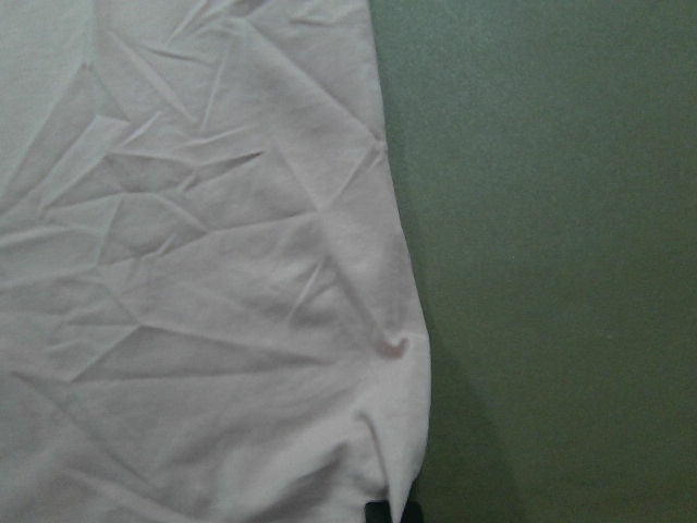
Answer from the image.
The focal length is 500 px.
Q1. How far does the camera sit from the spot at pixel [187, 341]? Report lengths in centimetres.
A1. Close to 17.8 centimetres.

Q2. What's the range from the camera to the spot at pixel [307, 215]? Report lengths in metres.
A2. Looks like 0.182 metres.

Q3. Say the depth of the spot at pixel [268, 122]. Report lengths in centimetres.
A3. I'd say 19.0 centimetres.

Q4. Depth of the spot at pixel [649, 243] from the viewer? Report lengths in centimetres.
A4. 17.1 centimetres.

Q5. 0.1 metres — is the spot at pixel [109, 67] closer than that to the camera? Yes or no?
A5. No

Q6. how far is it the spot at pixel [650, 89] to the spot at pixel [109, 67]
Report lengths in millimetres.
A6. Roughly 205 millimetres in a straight line.

